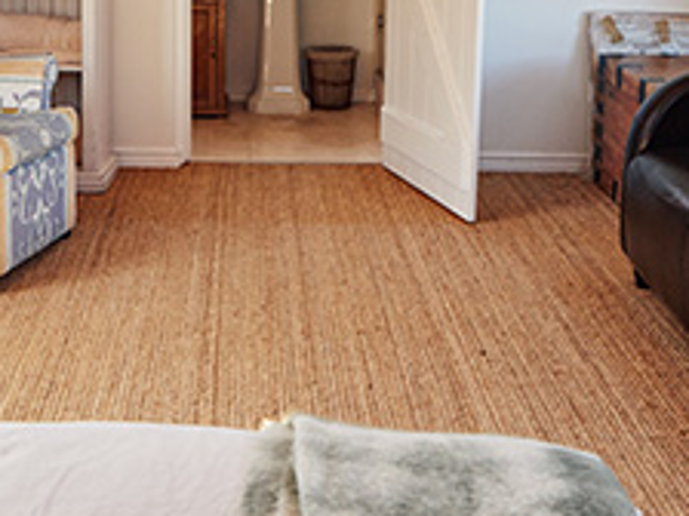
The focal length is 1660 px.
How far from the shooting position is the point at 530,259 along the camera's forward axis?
527cm

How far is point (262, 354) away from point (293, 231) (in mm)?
1344

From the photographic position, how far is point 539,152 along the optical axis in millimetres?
6668

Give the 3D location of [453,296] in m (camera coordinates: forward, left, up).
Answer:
(4.83, -0.31, -0.11)

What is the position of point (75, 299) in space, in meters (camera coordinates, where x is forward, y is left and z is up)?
(4.70, 0.77, -0.12)

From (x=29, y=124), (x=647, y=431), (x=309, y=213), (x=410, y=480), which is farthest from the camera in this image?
(x=309, y=213)

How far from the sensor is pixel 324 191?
6.18 meters

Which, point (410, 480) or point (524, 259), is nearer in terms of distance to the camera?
point (410, 480)

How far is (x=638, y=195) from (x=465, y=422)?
111 centimetres

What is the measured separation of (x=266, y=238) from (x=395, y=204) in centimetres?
71

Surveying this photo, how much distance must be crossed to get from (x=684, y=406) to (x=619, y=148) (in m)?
2.26

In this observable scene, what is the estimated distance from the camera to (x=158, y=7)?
6391 millimetres

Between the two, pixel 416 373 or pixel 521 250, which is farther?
pixel 521 250

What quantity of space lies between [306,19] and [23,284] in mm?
3701

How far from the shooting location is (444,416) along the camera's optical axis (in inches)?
151

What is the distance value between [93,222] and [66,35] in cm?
97

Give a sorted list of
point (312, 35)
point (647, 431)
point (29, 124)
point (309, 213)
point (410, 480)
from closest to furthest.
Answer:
point (410, 480), point (647, 431), point (29, 124), point (309, 213), point (312, 35)

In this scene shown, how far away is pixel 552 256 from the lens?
531cm

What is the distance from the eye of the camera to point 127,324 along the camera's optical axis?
4479mm

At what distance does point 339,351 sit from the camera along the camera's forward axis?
14.1 feet

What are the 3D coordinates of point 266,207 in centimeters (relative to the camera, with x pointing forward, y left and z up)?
(590, 28, 18)

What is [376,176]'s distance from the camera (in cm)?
646

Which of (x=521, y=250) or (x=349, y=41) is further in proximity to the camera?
(x=349, y=41)
